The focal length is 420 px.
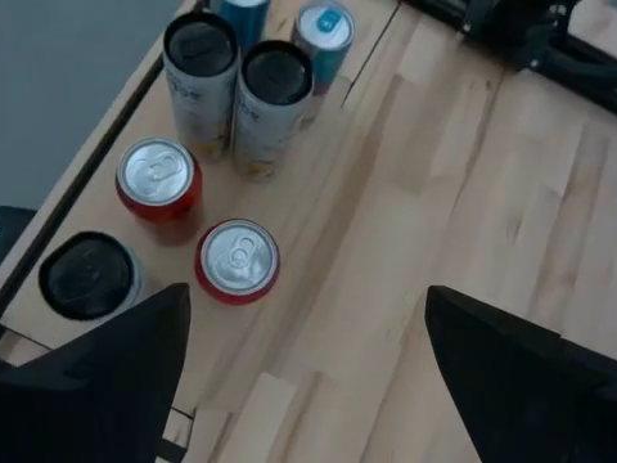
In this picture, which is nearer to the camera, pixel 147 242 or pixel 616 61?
pixel 147 242

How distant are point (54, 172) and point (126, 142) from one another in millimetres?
1010

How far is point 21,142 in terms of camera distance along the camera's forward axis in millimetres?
1236

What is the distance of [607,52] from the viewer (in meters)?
0.664

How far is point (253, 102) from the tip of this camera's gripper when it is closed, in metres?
0.228

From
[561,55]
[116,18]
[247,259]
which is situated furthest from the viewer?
[116,18]

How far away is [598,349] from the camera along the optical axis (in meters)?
0.536

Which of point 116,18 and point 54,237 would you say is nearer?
point 54,237

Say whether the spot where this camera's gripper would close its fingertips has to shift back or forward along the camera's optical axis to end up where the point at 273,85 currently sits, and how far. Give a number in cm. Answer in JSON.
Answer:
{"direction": "forward", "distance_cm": 19.5}

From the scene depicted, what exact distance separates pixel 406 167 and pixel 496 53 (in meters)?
0.237

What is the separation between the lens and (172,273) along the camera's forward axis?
0.402 metres

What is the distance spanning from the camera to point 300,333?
460mm

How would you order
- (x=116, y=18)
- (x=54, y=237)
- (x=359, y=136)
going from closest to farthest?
(x=54, y=237), (x=359, y=136), (x=116, y=18)

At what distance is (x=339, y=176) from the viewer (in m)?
0.518

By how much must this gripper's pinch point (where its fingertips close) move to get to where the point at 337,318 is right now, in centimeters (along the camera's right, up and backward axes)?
(2.9, -7.8, -36.4)

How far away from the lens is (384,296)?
1.615 feet

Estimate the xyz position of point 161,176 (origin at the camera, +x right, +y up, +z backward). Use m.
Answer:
(-0.109, 0.040, -0.301)

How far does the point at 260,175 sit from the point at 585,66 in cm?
50.7

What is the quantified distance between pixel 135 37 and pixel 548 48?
1.297 metres

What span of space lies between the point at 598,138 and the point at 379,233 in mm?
373

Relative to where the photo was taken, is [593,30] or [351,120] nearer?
[351,120]

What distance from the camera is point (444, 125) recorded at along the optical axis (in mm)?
570

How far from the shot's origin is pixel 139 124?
434mm

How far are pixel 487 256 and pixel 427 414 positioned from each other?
20.6cm

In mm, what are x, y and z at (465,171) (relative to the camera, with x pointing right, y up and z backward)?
(205, 78, -558)

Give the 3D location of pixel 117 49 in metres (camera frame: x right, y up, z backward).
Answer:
(-0.653, 0.622, -1.380)

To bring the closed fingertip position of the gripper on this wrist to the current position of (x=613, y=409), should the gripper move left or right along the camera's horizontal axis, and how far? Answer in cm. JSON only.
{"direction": "right", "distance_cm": 4.0}
